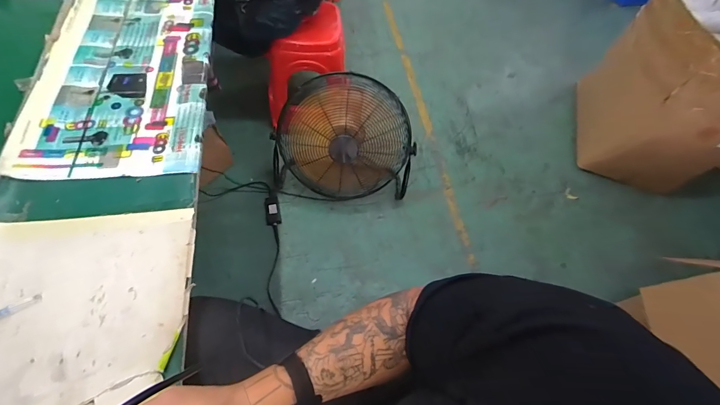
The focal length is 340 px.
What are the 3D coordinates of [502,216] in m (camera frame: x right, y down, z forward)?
(0.725, 0.073, 1.712)

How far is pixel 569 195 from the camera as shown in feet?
6.120

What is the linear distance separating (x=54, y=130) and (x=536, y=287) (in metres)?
0.873

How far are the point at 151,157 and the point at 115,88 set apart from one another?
222mm

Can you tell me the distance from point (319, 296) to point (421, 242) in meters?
0.518

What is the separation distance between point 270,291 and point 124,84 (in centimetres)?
89.1

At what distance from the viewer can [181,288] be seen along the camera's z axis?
54.0 centimetres

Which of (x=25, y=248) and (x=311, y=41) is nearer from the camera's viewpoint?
(x=25, y=248)

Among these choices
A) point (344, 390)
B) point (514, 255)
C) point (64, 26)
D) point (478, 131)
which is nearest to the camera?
point (344, 390)

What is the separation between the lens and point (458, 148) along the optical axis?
1872 millimetres

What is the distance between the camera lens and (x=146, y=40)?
2.697 ft

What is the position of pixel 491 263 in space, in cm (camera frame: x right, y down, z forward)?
(68.9, 31.8, 176.5)

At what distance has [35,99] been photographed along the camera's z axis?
0.700 meters

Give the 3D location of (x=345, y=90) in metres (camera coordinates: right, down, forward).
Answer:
(-0.057, -0.428, 1.287)

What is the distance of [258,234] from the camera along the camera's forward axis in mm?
1465

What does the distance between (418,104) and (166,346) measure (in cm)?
179.1

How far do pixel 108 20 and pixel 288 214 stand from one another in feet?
2.946

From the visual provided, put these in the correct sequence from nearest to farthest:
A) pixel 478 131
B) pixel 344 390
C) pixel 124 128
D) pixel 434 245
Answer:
pixel 344 390
pixel 124 128
pixel 434 245
pixel 478 131

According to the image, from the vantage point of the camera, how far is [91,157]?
2.113 ft

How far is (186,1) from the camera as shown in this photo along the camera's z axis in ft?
2.973

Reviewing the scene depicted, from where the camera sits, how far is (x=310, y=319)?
133.9 centimetres

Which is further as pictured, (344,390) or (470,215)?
(470,215)
